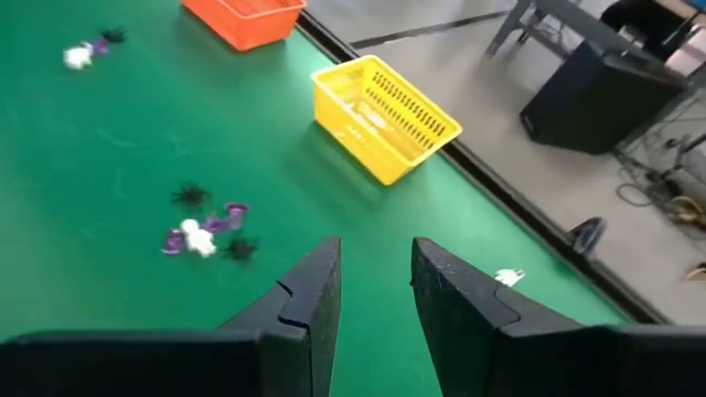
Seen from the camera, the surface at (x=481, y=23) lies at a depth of 315.0 centimetres.
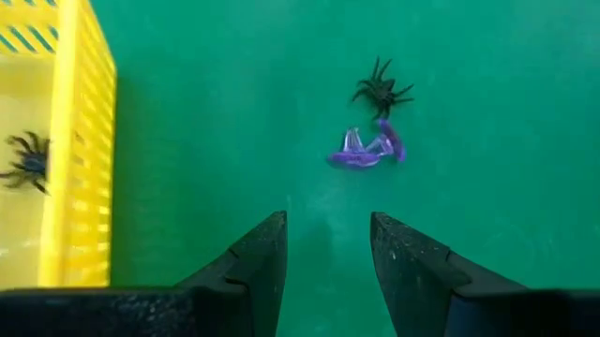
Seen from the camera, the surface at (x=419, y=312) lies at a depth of 7.1 centimetres.
